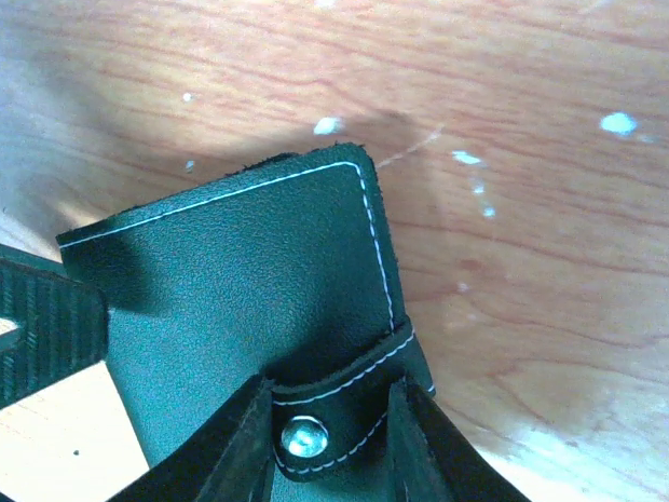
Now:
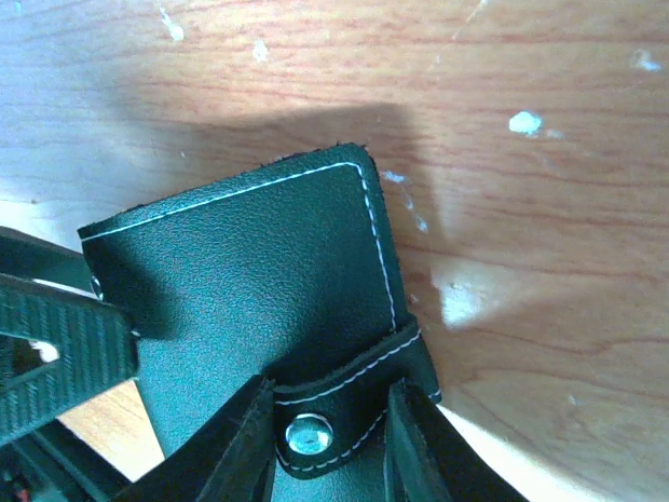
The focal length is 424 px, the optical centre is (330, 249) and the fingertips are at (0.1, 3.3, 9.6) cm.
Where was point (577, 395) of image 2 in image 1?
[614, 387]
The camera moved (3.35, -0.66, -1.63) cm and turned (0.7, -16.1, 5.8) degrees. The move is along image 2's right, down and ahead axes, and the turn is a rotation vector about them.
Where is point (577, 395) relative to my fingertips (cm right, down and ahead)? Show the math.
In image 1: (614, 387)
Lens distortion: small
Corrected for the turn = (614, 387) rotated by (-0.7, 16.1, -5.8) degrees = (855, 389)
Parallax in x = 855 - 577 = 278 px
Pixels from centre = 855 - 330 = 525 px
Depth = (focal length × move right - pixels from centre × move ahead) / parallax = (424 × 3.35 - 525 × (-1.63)) / 278 = (1420.4 - (-855.75)) / 278 = 2276.15 / 278 = 8.2 cm
Right of the camera = (x - centre x) × depth / focal length = (577 - 330) × 8.2 / 424 = 4.8 cm
Down from the camera = (y - centre y) × depth / focal length = (395 - 249) × 8.2 / 424 = 2.8 cm
From the fingertips = (right, down, depth) - fingertips = (4.8, 2.8, 8.2) - (0.1, 3.3, 9.6) = (4.7, -0.5, -1.4) cm
Would the fingertips close on that exact spot? maybe
